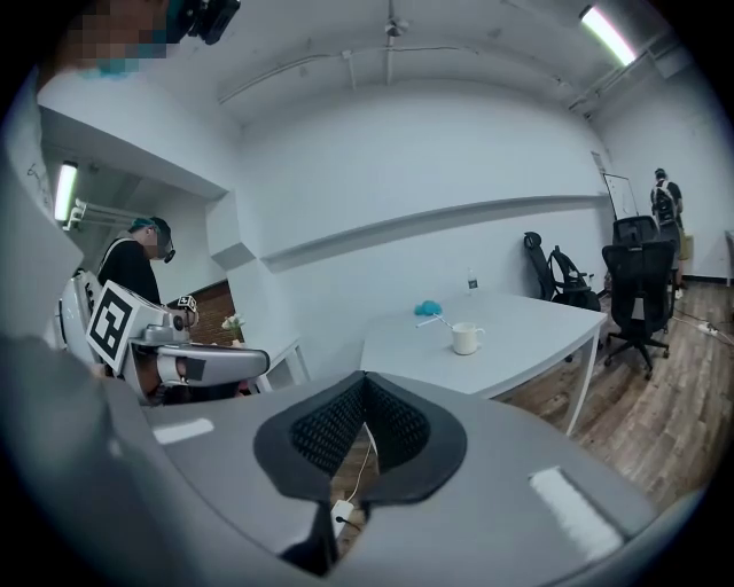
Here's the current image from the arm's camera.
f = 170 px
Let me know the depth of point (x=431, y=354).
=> around 0.62 m
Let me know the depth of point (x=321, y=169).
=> around 1.27 m
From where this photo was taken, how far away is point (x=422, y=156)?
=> around 1.23 m
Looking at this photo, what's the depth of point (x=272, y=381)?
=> around 1.45 m
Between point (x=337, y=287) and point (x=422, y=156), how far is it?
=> around 1.36 m
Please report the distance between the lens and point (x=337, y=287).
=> around 1.48 m
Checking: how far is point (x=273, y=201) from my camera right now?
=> around 1.31 m
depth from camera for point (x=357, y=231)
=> around 1.38 m
